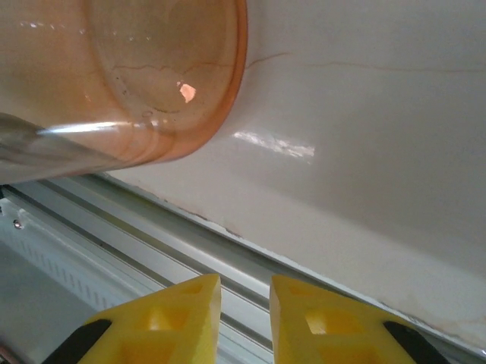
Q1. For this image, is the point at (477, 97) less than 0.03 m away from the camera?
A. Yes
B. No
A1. B

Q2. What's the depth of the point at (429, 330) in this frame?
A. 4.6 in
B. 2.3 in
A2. A

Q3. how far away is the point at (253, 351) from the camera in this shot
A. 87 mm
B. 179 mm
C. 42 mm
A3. B

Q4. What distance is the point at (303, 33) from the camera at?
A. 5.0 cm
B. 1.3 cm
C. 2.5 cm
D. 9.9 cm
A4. D

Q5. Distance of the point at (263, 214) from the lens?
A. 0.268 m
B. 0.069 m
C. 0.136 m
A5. C

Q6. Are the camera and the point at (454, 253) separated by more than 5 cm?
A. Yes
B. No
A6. A

